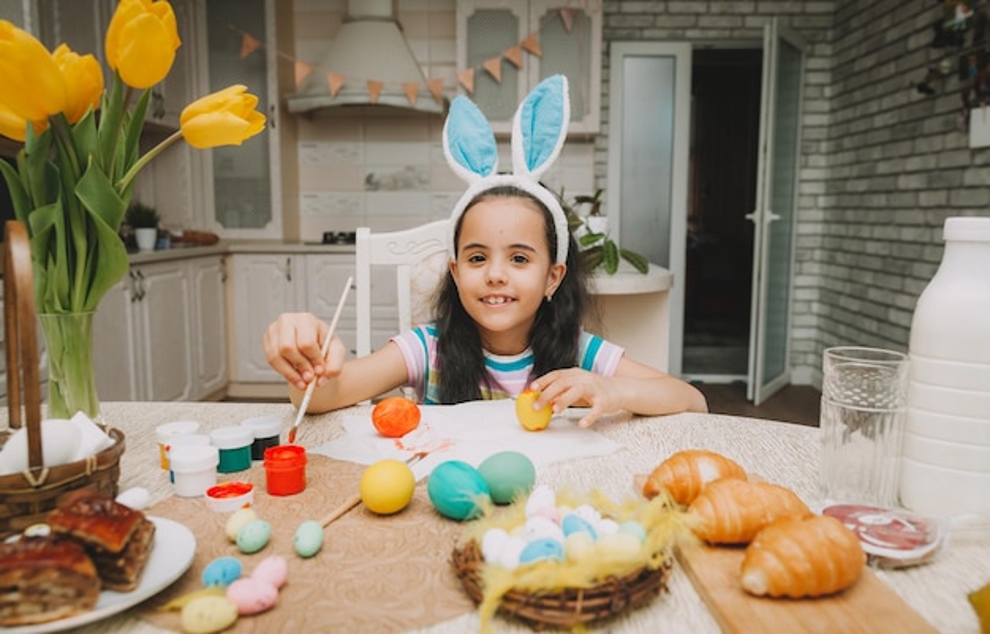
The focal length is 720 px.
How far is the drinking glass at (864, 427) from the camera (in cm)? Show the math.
Edge pixels: (866, 347), (858, 504)
Real span: about 16.1 cm
Span in pixels = sqrt((866 - 858)^2 + (504 - 347)^2) = 157 px
Distance from the camera = focal length * real span / span in pixels = 720 * 16.1 / 157 = 73.8 cm
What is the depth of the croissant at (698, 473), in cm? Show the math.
Edge pixels: (643, 496), (728, 458)
Real span: about 9.3 cm
Span in pixels = sqrt((728 - 643)^2 + (496 - 458)^2) = 93 px
Distance from the camera = focal length * real span / span in pixels = 720 * 9.3 / 93 = 72.0 cm
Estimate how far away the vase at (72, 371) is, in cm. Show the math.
Edge pixels: (62, 312), (68, 418)
Real span: about 11.7 cm
Span in pixels = sqrt((68 - 62)^2 + (418 - 312)^2) = 106 px
Distance from the camera = focal length * real span / span in pixels = 720 * 11.7 / 106 = 79.5 cm
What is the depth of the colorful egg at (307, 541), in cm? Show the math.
Edge pixels: (308, 520), (308, 558)
Real span: about 3.3 cm
Span in pixels = 558 - 520 = 38 px
Distance from the camera = focal length * real span / span in pixels = 720 * 3.3 / 38 = 62.5 cm
